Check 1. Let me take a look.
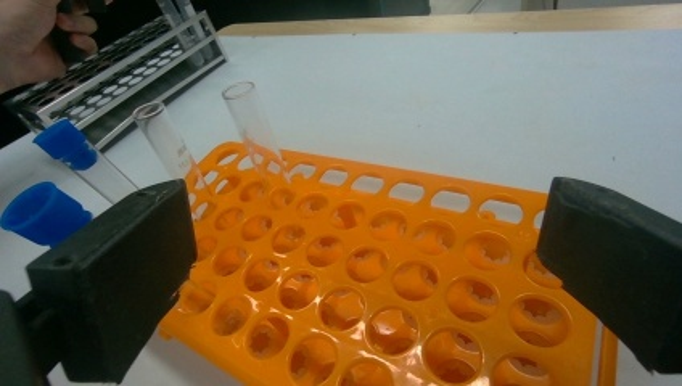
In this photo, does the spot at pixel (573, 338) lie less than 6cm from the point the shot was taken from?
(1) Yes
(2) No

(2) No

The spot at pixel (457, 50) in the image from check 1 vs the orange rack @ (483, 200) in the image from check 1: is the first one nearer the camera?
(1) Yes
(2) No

(2) No

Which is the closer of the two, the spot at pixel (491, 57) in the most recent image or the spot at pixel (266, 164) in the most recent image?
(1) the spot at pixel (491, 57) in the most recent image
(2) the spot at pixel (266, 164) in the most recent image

(2) the spot at pixel (266, 164) in the most recent image

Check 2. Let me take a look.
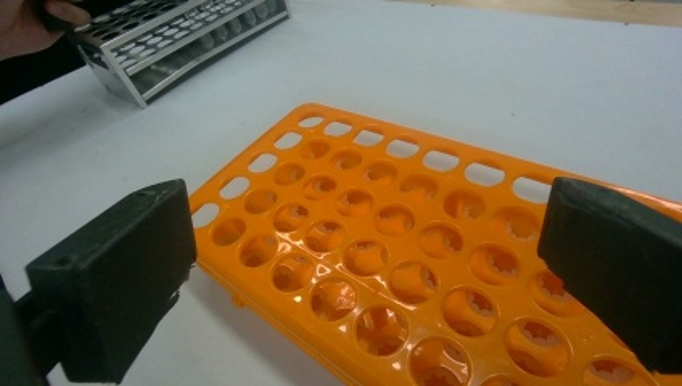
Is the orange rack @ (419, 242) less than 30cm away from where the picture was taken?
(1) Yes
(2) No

(1) Yes

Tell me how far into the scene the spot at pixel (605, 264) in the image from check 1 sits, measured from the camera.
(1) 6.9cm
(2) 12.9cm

(1) 6.9cm

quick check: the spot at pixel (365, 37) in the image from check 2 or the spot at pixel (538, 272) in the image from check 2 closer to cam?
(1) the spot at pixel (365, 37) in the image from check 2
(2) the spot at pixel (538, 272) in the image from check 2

(2) the spot at pixel (538, 272) in the image from check 2

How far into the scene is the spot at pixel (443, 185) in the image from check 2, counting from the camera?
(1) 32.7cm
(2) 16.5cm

(2) 16.5cm

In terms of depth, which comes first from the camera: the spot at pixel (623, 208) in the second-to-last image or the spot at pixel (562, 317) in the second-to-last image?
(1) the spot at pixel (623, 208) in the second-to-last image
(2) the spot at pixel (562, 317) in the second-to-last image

(1) the spot at pixel (623, 208) in the second-to-last image

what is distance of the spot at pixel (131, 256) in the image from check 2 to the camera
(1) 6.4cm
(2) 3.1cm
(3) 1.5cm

(1) 6.4cm

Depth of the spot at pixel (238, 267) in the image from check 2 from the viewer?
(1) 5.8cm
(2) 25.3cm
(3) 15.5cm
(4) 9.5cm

(3) 15.5cm

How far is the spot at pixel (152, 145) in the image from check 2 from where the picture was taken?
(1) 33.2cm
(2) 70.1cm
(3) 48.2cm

(1) 33.2cm

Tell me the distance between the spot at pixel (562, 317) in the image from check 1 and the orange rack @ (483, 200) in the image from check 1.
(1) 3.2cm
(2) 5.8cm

(2) 5.8cm

